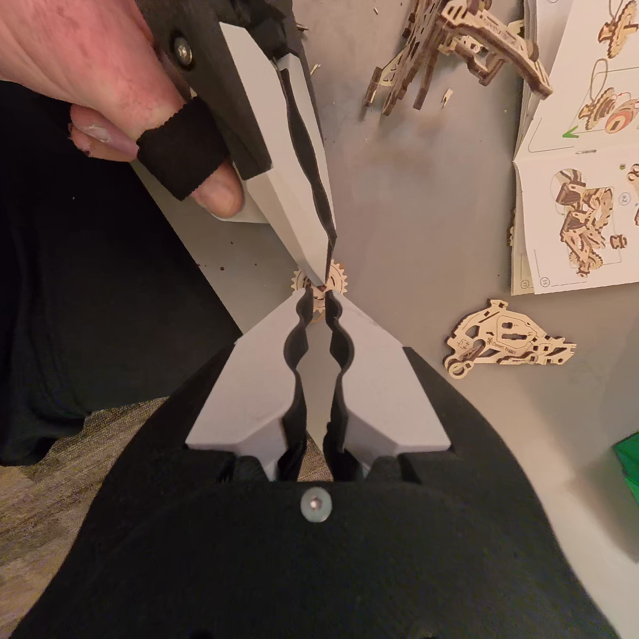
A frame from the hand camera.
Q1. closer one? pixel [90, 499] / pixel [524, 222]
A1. pixel [524, 222]

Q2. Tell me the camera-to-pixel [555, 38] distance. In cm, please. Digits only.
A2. 14.7

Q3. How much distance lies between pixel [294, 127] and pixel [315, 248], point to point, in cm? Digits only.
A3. 5.8

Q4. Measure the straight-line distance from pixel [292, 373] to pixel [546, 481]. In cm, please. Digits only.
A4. 28.4

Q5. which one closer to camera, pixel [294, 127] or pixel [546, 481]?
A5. pixel [294, 127]

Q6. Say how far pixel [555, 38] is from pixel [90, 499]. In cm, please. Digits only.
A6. 160.6

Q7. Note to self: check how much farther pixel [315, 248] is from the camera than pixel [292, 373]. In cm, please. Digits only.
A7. 4.9

